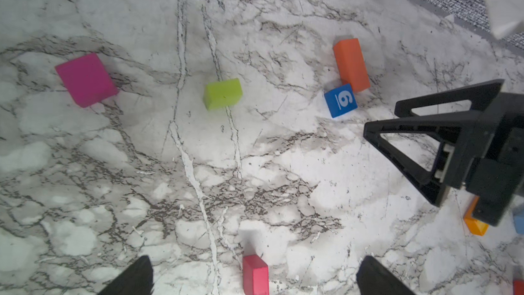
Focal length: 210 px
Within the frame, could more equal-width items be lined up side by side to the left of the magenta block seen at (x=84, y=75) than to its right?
no
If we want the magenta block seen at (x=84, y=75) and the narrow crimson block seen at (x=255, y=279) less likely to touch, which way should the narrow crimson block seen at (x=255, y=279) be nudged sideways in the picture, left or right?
right
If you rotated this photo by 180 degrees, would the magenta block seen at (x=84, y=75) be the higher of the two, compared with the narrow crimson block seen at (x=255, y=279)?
no
